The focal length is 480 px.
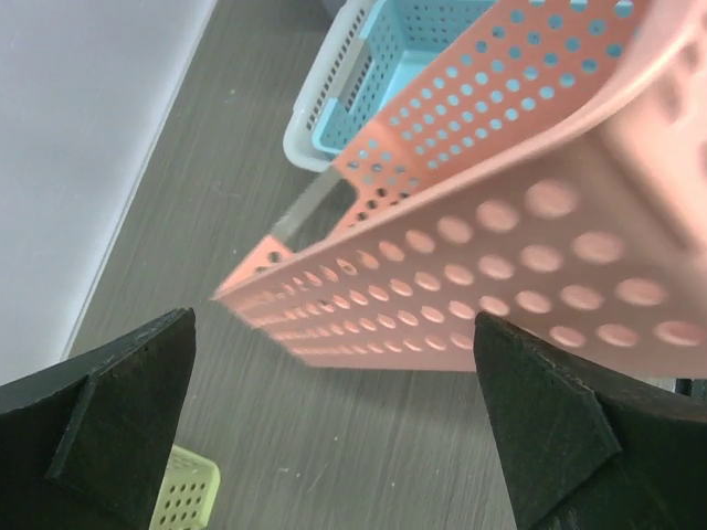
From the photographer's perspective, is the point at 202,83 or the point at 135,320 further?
the point at 202,83

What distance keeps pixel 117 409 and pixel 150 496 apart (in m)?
0.033

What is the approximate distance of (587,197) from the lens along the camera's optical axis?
96 millimetres

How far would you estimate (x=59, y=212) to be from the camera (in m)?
0.631

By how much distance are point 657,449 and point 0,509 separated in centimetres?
9.1

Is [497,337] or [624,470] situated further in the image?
[497,337]

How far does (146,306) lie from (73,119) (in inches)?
10.59

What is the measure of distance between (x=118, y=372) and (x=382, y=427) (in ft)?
1.377

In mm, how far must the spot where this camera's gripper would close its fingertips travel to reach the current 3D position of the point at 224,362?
457

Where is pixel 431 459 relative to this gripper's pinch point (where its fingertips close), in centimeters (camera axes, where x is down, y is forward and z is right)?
(16.9, 31.1, 8.1)

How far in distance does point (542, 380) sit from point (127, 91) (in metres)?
0.757

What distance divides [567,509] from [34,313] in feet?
2.321

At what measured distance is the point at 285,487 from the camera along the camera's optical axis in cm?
49.7

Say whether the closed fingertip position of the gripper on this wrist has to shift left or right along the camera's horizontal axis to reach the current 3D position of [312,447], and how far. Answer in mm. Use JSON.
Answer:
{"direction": "left", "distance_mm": 38}

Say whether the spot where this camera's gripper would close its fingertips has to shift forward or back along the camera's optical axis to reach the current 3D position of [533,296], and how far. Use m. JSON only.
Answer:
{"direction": "back", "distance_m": 0.023}

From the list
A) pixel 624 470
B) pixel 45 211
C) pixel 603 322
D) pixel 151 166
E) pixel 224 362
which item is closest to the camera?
pixel 624 470

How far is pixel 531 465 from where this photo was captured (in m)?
0.107

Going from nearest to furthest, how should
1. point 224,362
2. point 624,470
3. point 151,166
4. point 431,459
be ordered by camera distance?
point 624,470 < point 431,459 < point 224,362 < point 151,166

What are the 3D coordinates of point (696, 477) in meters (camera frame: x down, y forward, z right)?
(0.026, 0.059, 0.042)

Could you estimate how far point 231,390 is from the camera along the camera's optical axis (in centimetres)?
55.5

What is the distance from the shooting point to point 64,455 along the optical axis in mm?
78

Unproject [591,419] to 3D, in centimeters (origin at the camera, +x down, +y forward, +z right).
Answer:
(2.6, 8.2, 4.1)

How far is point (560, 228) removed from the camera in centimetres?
10.5

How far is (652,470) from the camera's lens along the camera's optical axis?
67mm

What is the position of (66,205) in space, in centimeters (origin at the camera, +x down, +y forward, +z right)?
(-8.1, 64.0, -39.3)

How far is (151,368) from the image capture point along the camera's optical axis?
11.5cm

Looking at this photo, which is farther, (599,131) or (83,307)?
(83,307)
